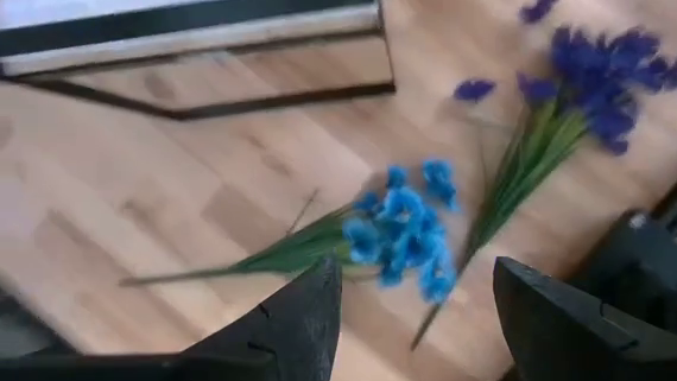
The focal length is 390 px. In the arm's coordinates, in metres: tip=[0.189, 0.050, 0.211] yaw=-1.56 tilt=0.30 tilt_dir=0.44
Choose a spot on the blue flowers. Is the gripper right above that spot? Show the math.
Blue flowers: at (404, 233)
Where the gripper would land: (433, 211)
Error right in the image ≈ -0.019 m
Error up in the image ≈ -0.013 m
Image right, in the arm's axes = (cos(yaw), sin(yaw)) = (cos(-1.56), sin(-1.56)) = (0.011, -1.000)
Image up, in the arm's axes = (-sin(yaw), cos(yaw)) = (1.000, 0.011)
Move = error right × image right + error up × image up = -0.019 × (0.011, -1.000) + (-0.013) × (1.000, 0.011) = (-0.013, 0.019) m
Target = tip + move = (0.189, 0.050) + (-0.013, 0.019) = (0.176, 0.069) m
Length of the move = √((-0.013)² + 0.019²) = 0.023 m
Lined up (within 0.02 m)? 0.023 ≥ 0.02, so no
